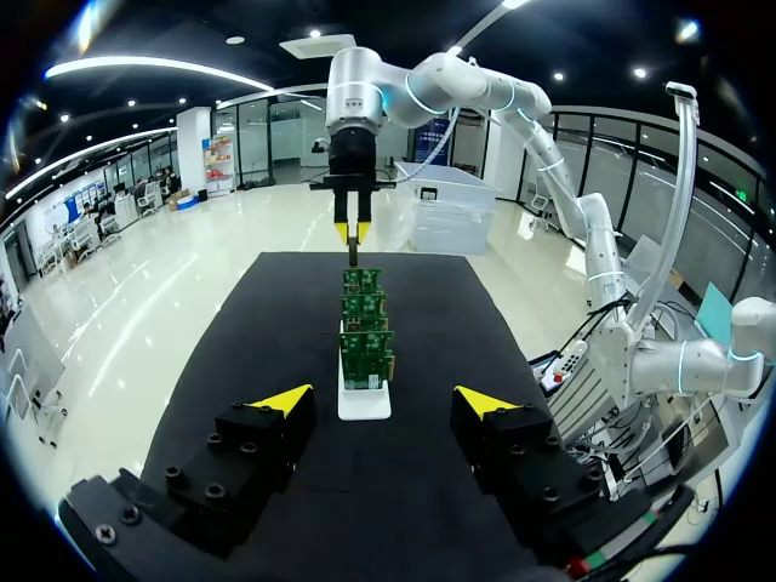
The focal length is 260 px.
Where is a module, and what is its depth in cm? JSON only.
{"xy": [367, 358], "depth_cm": 31.9}
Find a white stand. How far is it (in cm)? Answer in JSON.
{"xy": [357, 405], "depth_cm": 36.5}
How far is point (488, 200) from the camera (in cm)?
234.6
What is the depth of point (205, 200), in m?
4.448
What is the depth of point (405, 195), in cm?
254.6
